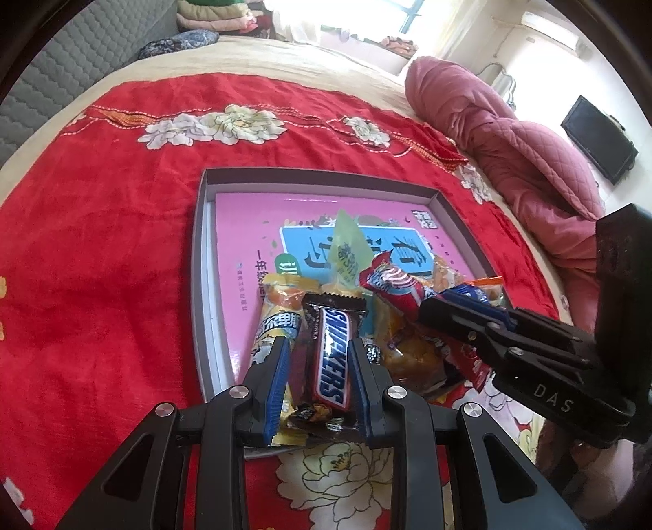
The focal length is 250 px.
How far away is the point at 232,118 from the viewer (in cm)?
29.6

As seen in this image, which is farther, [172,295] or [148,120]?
[148,120]

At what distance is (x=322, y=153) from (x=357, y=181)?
7.5 cm

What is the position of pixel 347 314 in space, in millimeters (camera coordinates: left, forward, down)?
(-16, 146, 20)

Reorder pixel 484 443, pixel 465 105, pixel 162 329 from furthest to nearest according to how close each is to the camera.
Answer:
pixel 465 105
pixel 162 329
pixel 484 443

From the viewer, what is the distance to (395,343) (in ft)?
0.51

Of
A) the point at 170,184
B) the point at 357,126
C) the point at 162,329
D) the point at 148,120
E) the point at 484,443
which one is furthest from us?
the point at 357,126

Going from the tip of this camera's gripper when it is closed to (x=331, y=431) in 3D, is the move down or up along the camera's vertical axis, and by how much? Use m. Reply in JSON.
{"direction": "down", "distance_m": 0.037}

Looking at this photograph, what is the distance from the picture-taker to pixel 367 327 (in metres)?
0.16

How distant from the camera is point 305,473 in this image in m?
0.12

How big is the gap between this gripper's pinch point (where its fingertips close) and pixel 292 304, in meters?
0.03

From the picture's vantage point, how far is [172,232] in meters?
0.18

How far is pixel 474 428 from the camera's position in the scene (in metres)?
0.06

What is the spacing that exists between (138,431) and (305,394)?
0.08 meters

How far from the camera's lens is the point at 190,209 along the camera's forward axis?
19.8 centimetres

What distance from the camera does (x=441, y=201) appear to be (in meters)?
0.31

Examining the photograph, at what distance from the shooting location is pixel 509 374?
77mm

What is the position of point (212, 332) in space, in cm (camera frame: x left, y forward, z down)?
(7.1, 15.1, 3.4)

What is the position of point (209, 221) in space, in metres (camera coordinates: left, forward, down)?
(0.096, 0.197, -0.049)

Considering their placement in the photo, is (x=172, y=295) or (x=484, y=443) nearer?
(x=484, y=443)

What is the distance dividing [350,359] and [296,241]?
0.13m

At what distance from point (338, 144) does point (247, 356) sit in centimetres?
30.6

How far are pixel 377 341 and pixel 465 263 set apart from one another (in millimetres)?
201

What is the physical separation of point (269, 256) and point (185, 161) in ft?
0.52

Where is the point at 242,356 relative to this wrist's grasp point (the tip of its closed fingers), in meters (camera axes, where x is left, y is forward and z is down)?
(0.049, 0.018, 0.014)

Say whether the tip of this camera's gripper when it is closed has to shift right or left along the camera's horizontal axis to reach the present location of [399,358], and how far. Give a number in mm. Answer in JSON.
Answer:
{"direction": "right", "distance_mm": 51}
